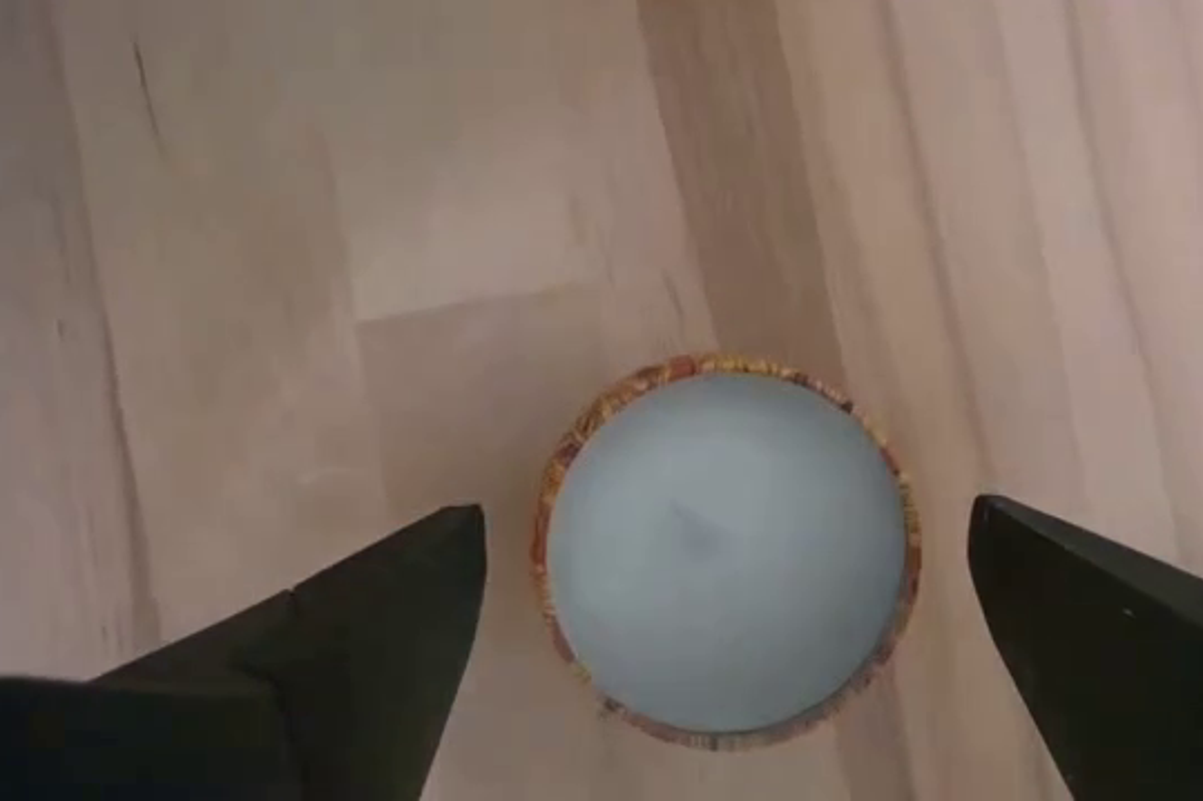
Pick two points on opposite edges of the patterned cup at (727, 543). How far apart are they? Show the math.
Actual size ≈ 5.8 cm
Opposite edges: (581, 671), (866, 424)
Apparent size = sqrt((866 - 581)^2 + (671 - 424)^2) = 377 px
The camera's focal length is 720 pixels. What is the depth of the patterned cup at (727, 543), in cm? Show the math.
Distance from the camera = focal length * actual size / apparent size = 720 * 5.8 / 377 = 11.1 cm
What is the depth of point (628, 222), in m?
0.14
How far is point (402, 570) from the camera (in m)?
0.08
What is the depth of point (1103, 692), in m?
0.08
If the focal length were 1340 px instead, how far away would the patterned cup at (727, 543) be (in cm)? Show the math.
Distance from the camera = focal length * actual size / apparent size = 1340 * 5.8 / 377 = 20.6 cm
